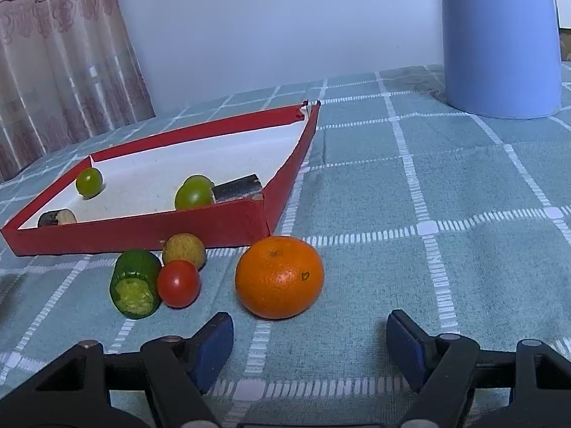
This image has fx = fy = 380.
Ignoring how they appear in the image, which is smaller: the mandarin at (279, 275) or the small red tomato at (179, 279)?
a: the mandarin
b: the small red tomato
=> b
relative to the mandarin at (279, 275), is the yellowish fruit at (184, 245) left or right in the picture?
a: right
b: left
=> b
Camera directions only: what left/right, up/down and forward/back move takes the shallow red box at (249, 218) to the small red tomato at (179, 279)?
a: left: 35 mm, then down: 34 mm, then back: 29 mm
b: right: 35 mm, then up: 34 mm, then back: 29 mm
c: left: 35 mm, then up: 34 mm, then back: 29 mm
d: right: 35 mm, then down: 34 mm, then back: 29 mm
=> a
